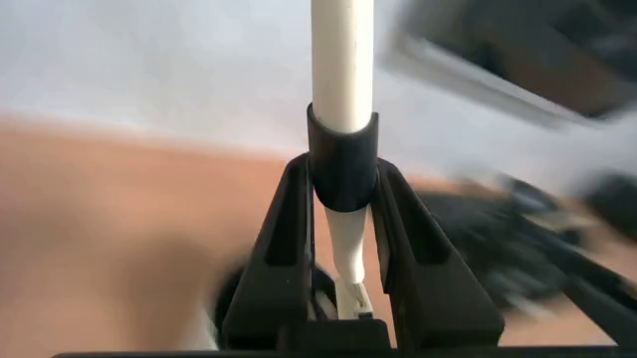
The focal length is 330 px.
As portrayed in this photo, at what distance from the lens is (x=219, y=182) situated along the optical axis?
0.703 m

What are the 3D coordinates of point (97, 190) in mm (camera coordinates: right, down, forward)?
(-376, 12, 552)

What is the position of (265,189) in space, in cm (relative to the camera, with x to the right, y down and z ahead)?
(-12.1, 1.4, 75.7)

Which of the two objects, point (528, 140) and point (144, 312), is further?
point (528, 140)

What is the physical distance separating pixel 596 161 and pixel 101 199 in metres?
1.754

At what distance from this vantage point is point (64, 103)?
61.0 cm

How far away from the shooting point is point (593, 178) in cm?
145.4

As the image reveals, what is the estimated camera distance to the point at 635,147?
1.312 metres

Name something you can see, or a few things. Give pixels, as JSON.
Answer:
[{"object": "knife", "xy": [343, 60]}]

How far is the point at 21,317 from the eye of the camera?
37.8 cm

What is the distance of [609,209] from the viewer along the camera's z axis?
4.593 ft

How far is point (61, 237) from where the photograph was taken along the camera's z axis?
0.467m

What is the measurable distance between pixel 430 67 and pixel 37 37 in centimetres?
78.9

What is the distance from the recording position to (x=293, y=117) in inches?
32.19

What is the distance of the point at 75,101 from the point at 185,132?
0.209 m

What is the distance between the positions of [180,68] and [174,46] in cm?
4.4

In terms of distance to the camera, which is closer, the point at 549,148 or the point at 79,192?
the point at 79,192
